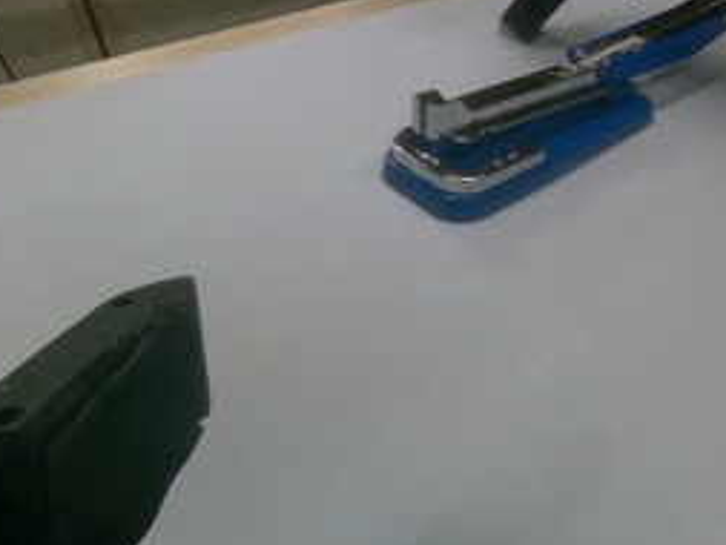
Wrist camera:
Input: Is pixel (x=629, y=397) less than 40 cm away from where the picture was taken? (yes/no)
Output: yes
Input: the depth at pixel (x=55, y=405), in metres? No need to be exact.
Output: 0.07 m.
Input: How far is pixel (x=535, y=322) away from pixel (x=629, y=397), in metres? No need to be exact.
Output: Just about 0.04 m.
